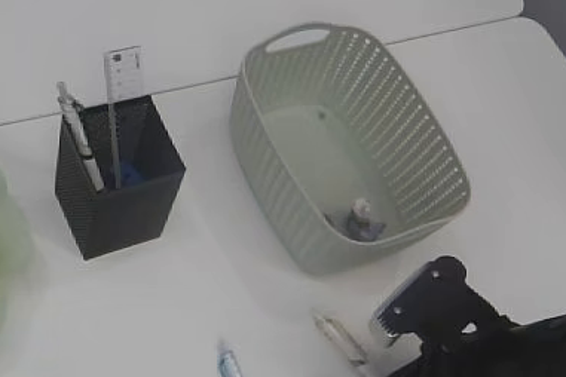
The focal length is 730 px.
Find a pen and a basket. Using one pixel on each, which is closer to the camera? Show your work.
Pen: pixel (229, 370), depth ≈ 59.9 cm
Basket: pixel (334, 128), depth ≈ 74.7 cm
Comparison: 59.9 < 74.7
Closer to the camera: pen
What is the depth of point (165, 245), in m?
0.65
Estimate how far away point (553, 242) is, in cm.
75.3
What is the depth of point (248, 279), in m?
0.65
